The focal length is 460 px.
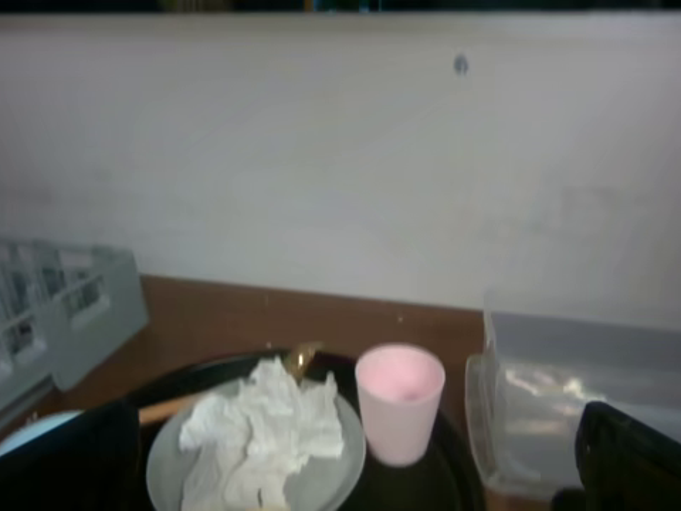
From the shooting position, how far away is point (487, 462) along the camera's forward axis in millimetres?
407

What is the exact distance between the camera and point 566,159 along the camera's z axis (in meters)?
0.569

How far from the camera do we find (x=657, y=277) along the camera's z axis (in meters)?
0.599

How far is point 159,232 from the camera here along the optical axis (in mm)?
737

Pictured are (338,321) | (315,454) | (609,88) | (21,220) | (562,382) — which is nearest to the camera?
(315,454)

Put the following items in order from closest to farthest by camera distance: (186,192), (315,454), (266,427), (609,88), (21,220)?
(266,427), (315,454), (609,88), (186,192), (21,220)

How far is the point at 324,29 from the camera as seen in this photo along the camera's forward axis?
1.880ft

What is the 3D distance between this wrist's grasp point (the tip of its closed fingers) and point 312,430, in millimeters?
361

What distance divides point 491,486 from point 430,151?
397 mm

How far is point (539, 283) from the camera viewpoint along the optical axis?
638 millimetres

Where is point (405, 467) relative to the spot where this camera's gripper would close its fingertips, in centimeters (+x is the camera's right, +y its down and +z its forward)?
(5.5, 15.5, 31.4)

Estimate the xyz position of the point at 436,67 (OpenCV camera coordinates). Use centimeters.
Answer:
(11.8, -23.1, 56.1)

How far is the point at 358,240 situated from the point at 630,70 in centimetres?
39.6

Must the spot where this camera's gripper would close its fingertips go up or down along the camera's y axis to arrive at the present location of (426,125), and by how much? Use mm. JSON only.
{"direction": "up", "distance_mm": 202}

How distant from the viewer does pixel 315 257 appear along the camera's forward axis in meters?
0.695

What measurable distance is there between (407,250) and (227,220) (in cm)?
27.5

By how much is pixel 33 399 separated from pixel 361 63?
529 mm

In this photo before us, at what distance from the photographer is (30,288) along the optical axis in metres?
0.652

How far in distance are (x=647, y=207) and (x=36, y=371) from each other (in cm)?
72.6

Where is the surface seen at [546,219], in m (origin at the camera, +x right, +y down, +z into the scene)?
(0.275, -0.048, 0.603)

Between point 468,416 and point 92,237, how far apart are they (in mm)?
648

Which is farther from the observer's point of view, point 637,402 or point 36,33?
point 36,33

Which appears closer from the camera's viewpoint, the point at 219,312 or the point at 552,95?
the point at 552,95

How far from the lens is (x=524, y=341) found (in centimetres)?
59.2

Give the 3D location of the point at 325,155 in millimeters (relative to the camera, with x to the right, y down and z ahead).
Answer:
(-20, -137, 633)

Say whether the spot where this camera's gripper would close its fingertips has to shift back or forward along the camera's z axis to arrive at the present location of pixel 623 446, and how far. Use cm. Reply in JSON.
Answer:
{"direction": "back", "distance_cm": 1.8}

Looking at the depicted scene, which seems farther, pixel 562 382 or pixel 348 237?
pixel 348 237
